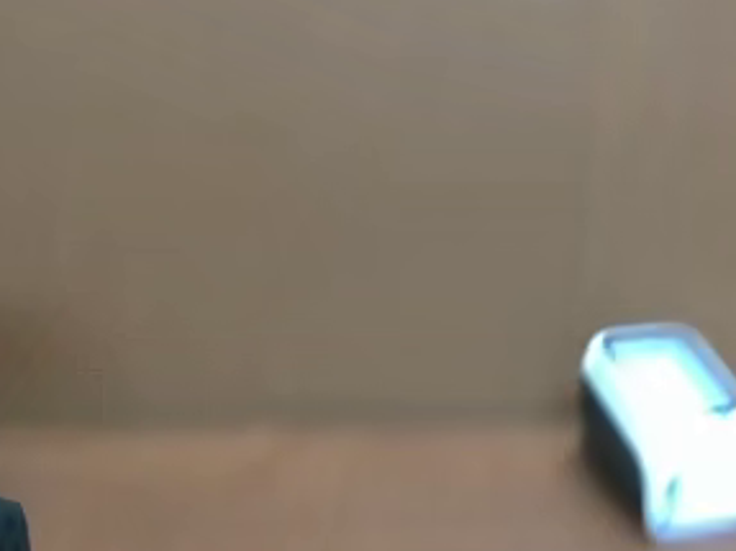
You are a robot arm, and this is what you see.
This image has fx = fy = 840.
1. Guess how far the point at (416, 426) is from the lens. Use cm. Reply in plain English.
The z-distance from the camera to the point at (416, 426) is 67.1 cm.
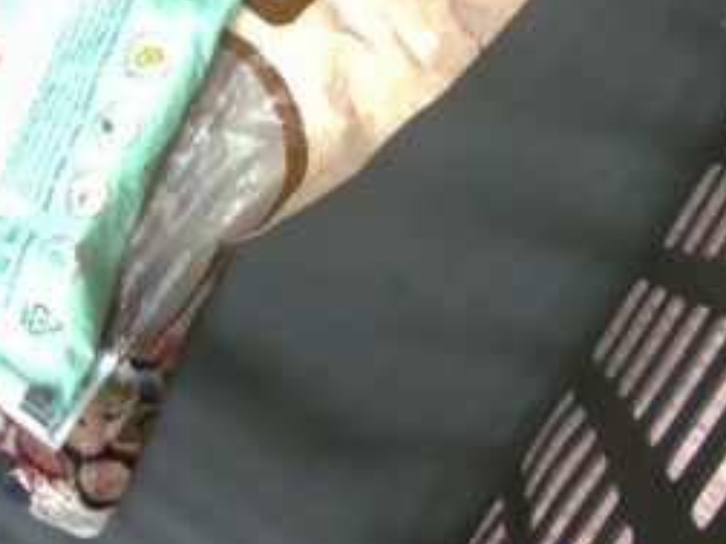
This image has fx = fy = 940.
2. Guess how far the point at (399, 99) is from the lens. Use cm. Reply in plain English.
The z-distance from the camera to the point at (399, 99) is 26.2 cm.
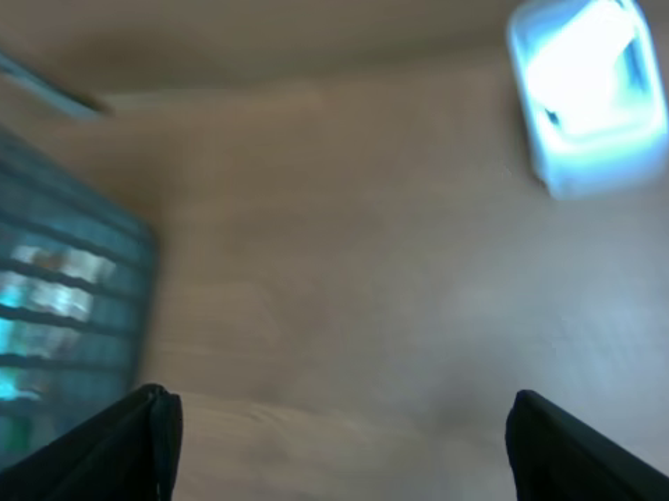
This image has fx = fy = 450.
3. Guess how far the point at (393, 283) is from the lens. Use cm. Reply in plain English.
The z-distance from the camera to the point at (393, 283) is 42.7 cm.
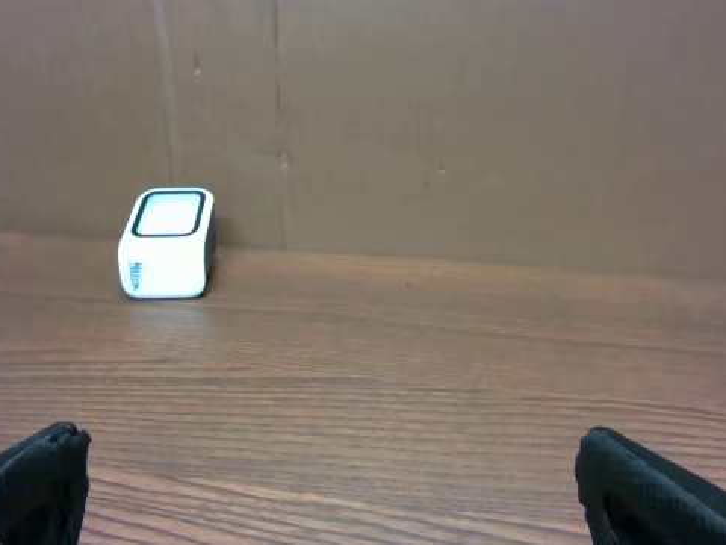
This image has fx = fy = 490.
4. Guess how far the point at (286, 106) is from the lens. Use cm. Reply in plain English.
The z-distance from the camera to the point at (286, 106) is 57.8 cm.
